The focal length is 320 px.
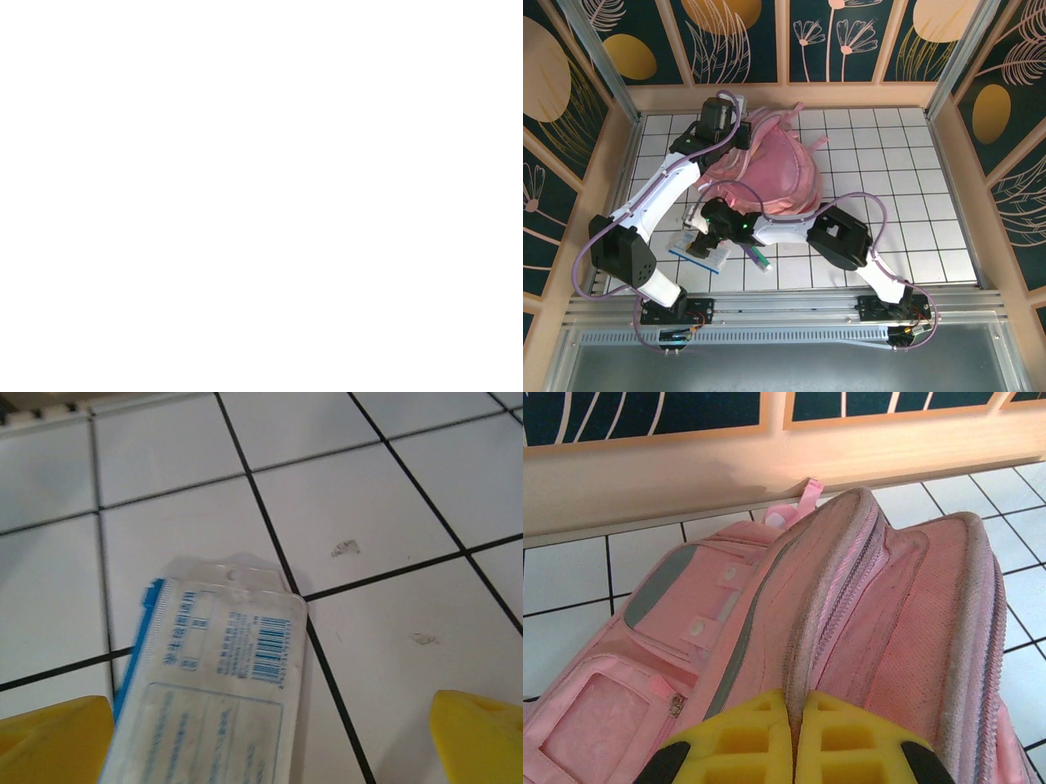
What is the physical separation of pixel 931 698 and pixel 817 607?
0.042 m

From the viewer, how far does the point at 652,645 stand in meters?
0.318

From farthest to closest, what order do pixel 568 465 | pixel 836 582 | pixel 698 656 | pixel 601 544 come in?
pixel 601 544 → pixel 568 465 → pixel 698 656 → pixel 836 582

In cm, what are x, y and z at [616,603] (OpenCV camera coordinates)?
(-20.1, 1.7, 38.8)

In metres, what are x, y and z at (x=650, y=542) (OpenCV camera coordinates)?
(-0.179, -0.065, 0.436)

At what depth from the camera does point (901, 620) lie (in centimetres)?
11.6

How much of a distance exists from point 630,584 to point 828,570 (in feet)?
1.196

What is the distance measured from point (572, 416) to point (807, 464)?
0.292 metres

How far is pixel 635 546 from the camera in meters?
0.430

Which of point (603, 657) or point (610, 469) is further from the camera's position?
point (610, 469)

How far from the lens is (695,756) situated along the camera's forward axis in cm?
6.2

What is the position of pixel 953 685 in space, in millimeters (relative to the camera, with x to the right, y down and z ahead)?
(48, 27, 90)

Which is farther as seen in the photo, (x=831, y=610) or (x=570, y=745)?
(x=570, y=745)

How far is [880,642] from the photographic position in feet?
0.384

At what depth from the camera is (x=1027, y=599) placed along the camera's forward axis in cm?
44.8

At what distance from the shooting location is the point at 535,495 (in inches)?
15.28

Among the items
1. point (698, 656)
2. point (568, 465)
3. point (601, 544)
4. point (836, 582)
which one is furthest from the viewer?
point (601, 544)

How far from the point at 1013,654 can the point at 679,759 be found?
465mm

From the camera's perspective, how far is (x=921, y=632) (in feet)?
0.349

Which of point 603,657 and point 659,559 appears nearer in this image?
point 603,657

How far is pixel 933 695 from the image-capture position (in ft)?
0.305

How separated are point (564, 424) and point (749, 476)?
22.1 cm

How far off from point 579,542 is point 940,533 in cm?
44.9
